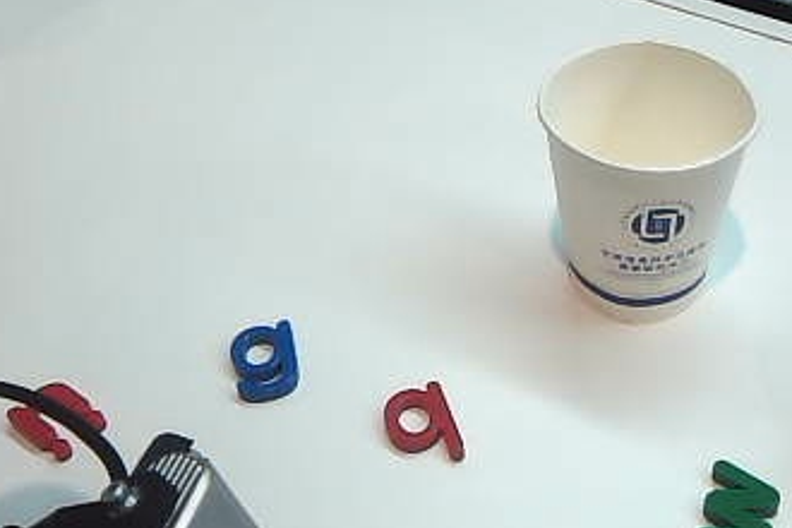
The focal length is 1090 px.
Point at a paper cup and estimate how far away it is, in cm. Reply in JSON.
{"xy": [646, 118], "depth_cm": 41.0}
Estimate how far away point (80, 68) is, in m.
0.527
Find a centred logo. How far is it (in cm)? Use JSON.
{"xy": [656, 224], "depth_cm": 36.9}
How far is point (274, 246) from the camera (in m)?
0.441
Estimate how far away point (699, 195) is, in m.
0.363
